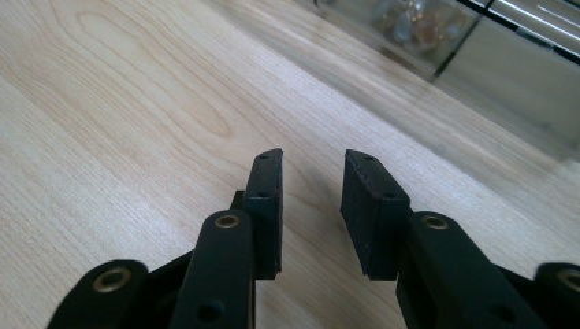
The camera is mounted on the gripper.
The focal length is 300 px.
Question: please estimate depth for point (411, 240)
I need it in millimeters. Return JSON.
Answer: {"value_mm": 66}

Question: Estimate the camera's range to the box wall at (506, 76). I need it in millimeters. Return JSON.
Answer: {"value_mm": 125}

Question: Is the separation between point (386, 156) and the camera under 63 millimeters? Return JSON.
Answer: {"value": false}

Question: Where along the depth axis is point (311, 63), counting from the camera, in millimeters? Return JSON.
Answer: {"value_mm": 132}

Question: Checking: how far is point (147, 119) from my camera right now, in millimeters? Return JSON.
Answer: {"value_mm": 130}

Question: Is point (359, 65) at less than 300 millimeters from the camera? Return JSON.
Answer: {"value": true}

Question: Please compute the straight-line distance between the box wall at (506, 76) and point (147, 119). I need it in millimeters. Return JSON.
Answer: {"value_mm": 155}

